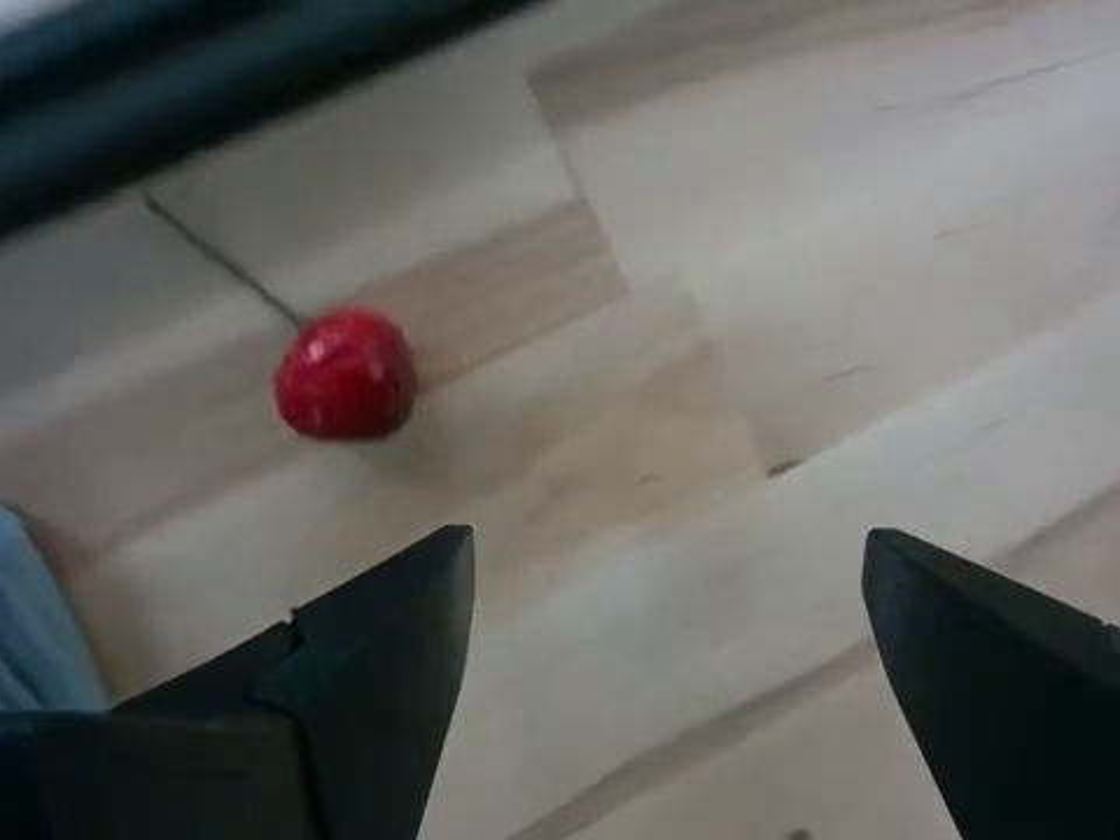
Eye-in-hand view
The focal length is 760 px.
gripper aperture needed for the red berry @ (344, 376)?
That'd be about 2.1 centimetres.
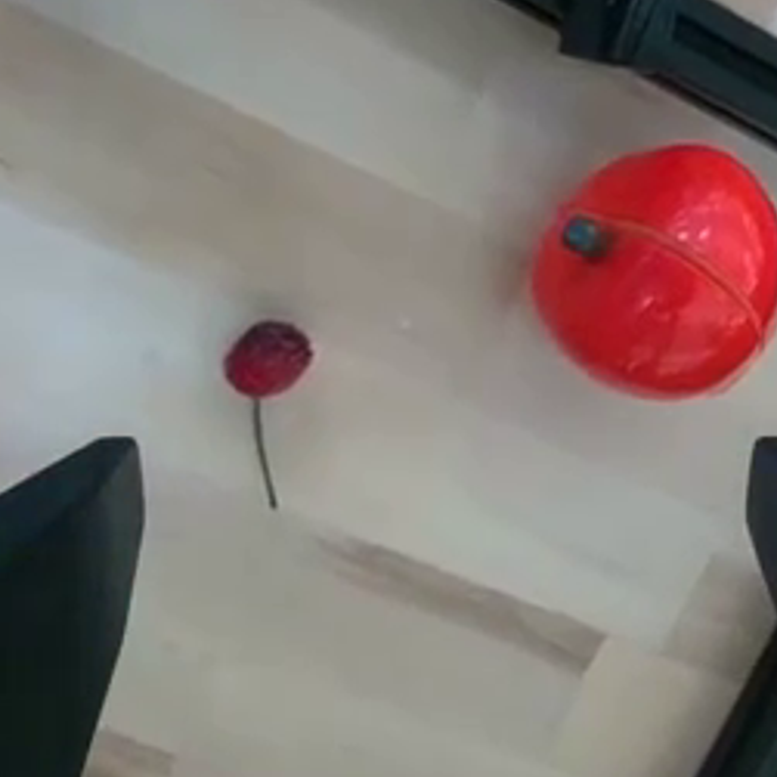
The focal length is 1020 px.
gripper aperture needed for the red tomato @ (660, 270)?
That'd be about 5.7 centimetres.
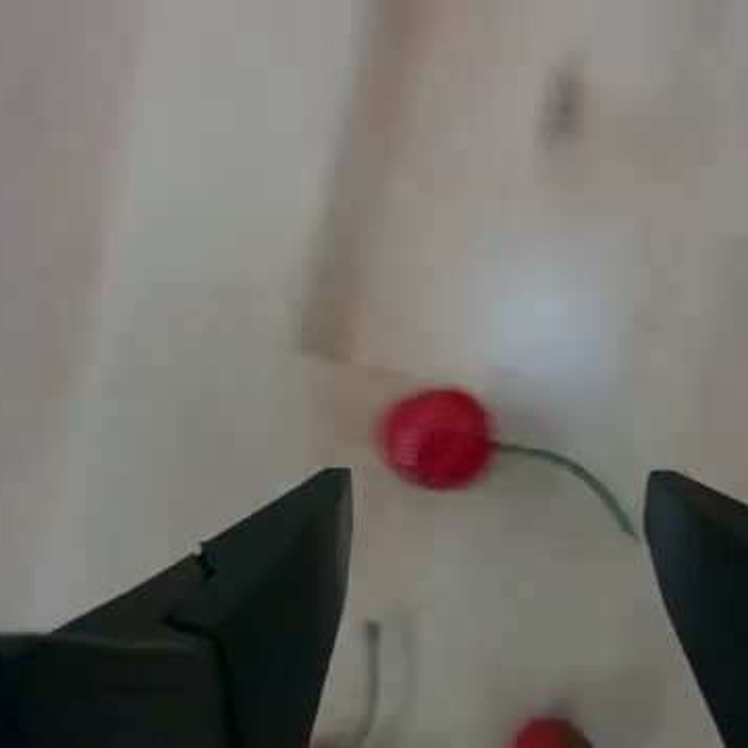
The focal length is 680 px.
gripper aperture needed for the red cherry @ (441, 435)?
That'd be about 2.4 centimetres.
